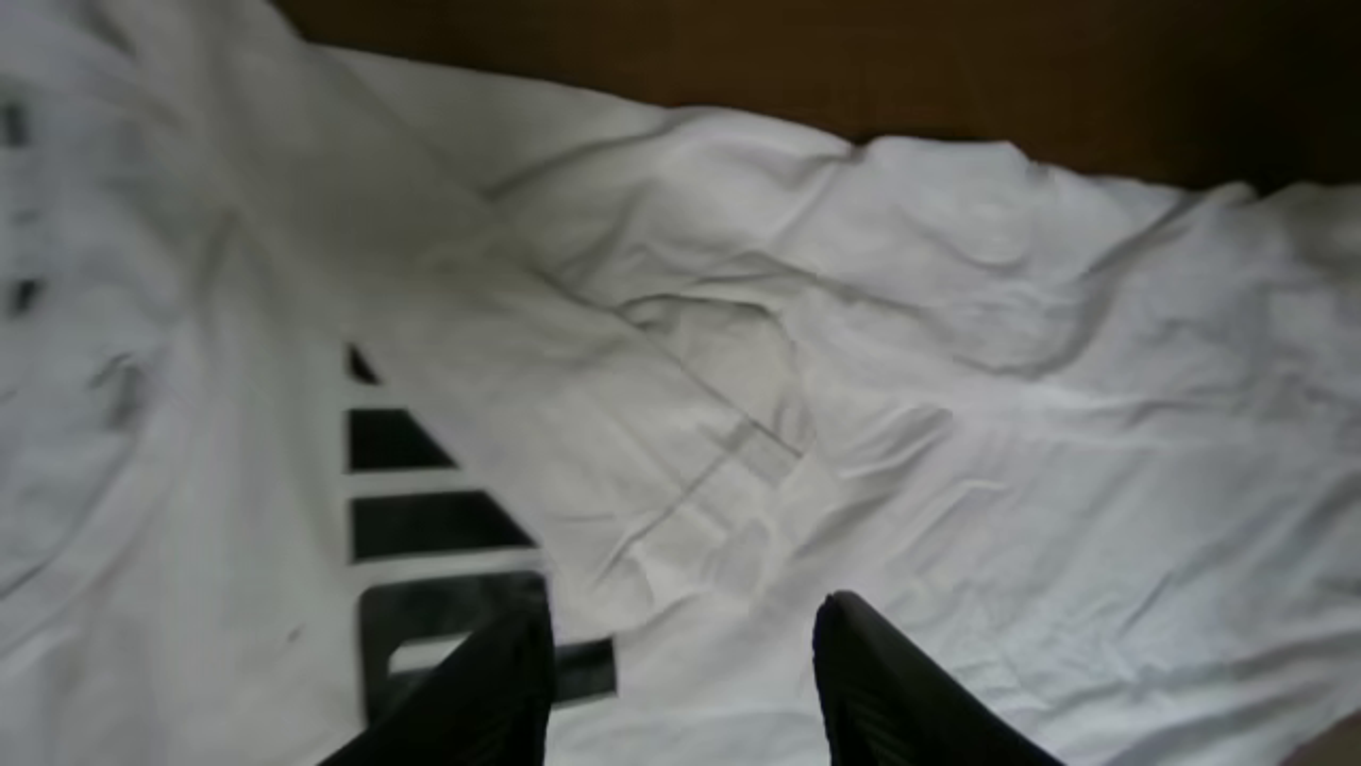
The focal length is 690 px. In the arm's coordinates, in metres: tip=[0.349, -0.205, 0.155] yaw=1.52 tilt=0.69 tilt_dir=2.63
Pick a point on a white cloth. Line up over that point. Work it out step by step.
White cloth: pixel (938, 375)
Going straight down, the gripper lands at: (525, 542)
Offset right in the image ≈ 0.174 m
Offset up in the image ≈ 0.069 m
Image right, in the arm's axes = (cos(yaw), sin(yaw)) = (cos(1.52), sin(1.52)) = (0.051, 0.999)
Image up, in the arm's axes = (-sin(yaw), cos(yaw)) = (-0.999, 0.051)
Move = offset right × image right + offset up × image up = 0.174 × (0.051, 0.999) + 0.069 × (-0.999, 0.051) = (-0.060, 0.177) m
New position = tip + move = (0.349, -0.205) + (-0.060, 0.177) = (0.289, -0.028) m
Distance to move = √((-0.060)² + 0.177²) = 0.187 m
Lined up to begin with (within 0.02 m)? 0.187 ≥ 0.02, so no
